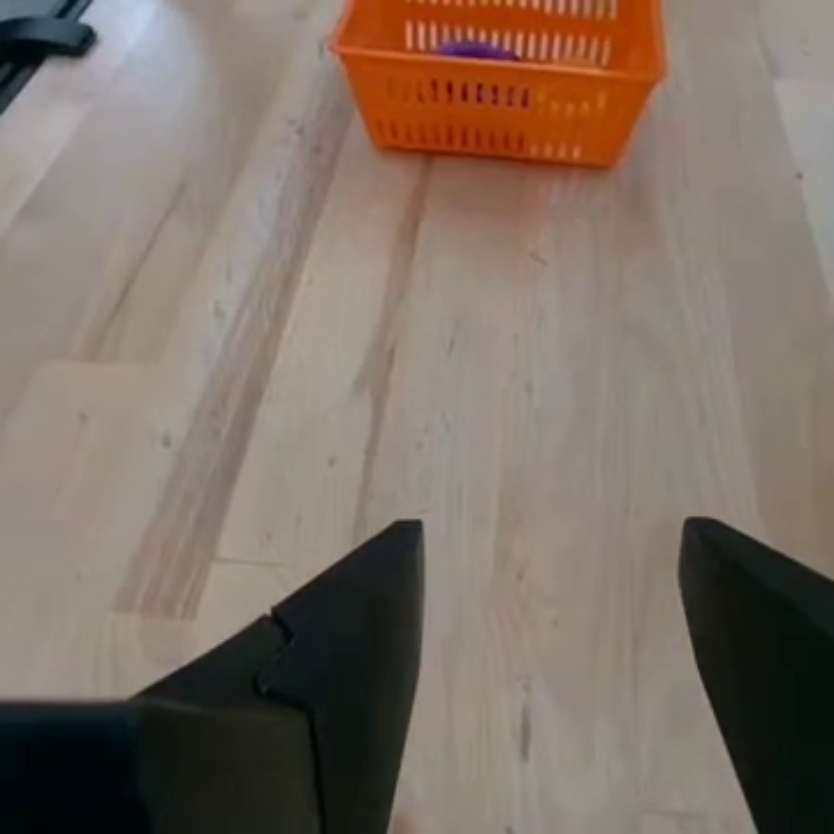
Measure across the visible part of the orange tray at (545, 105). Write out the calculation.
Real size ≈ 13.9 cm
Edge pixels: (350, 83), (654, 83)
Size in the image = 654 − 350 = 304 px
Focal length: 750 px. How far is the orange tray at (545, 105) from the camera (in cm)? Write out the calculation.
Depth = focal length × real size ÷ size in the image = 750 × 13.9 ÷ 304 = 34.3 cm
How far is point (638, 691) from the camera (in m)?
0.229
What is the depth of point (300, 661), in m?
0.064
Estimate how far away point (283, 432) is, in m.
0.281
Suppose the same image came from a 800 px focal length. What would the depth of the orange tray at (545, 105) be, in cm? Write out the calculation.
Depth = focal length × real size ÷ size in the image = 800 × 13.9 ÷ 304 = 36.6 cm
